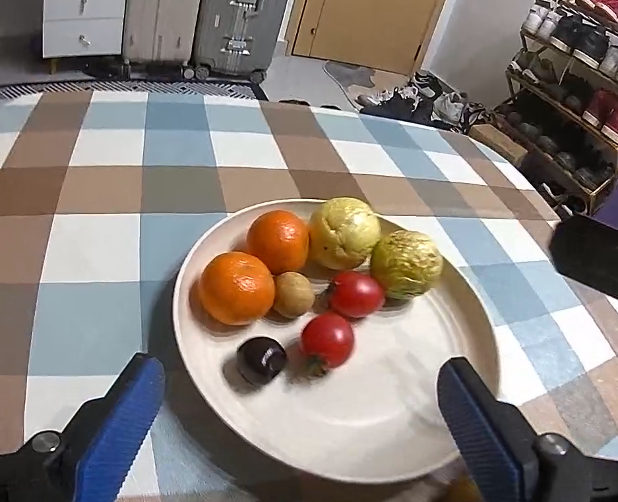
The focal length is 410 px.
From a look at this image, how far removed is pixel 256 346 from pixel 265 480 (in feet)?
0.252

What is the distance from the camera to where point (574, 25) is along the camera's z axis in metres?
1.341

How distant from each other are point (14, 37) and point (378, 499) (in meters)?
2.574

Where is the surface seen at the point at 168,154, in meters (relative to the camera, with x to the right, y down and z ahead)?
(-0.141, -0.097, 0.383)

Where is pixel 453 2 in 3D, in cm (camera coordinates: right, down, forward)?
(112.2, -191.4, 256.1)

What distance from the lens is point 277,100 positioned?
1922mm

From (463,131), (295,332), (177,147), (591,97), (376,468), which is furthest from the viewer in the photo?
(463,131)

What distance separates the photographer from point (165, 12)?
1480mm

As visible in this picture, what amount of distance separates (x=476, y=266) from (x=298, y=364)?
0.229 meters

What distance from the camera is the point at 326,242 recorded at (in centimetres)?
28.7

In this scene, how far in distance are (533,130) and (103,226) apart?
1990 millimetres

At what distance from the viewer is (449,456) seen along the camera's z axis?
195mm

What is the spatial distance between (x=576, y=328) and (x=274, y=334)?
32.3 centimetres

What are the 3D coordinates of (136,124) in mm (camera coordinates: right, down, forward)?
(-193, -143, 411)

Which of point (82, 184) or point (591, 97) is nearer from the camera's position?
point (82, 184)

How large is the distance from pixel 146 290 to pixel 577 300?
0.445 meters

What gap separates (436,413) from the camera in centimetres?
24.3

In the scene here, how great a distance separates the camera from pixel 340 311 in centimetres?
27.6

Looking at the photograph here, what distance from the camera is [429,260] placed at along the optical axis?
0.935 feet

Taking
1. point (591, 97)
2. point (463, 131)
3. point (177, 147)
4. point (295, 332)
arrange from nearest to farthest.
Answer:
1. point (295, 332)
2. point (177, 147)
3. point (591, 97)
4. point (463, 131)

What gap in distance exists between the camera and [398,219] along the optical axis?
0.406 m

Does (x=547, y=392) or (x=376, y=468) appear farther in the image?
(x=547, y=392)

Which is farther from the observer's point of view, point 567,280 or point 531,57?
point 531,57
